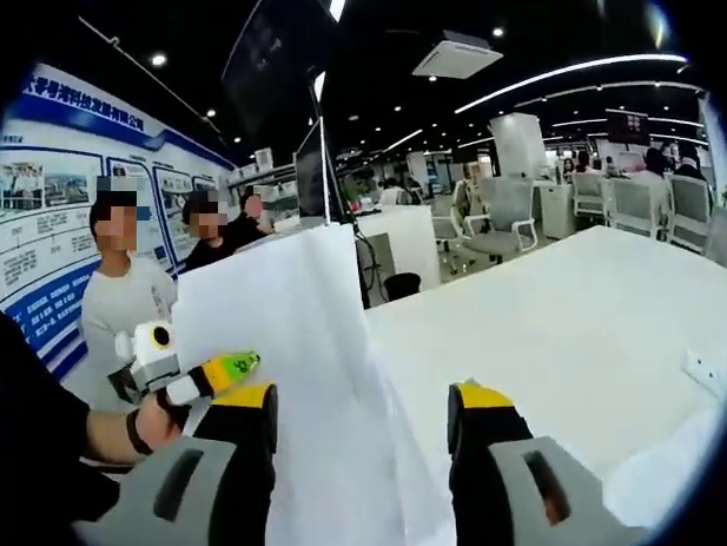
how much deeper in the frame is pixel (x=489, y=142) than pixel (x=402, y=474)
Use meters. Format: JSON

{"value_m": 4.48}

Quick one: depth of pixel (x=179, y=250)? Use meters. Format: JSON

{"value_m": 2.09}

Relative to the camera, is pixel (x=468, y=277) nearer than pixel (x=409, y=209)? Format: JSON

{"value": true}

What is the depth value of pixel (x=539, y=172)? Use meters. Format: JSON

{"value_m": 4.75}

Depth to pixel (x=487, y=320), please. Use meters. Format: JSON

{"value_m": 0.32}

Between pixel (x=409, y=209) and pixel (x=489, y=142), what's the distance? Use meters. Format: JSON

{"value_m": 4.43}

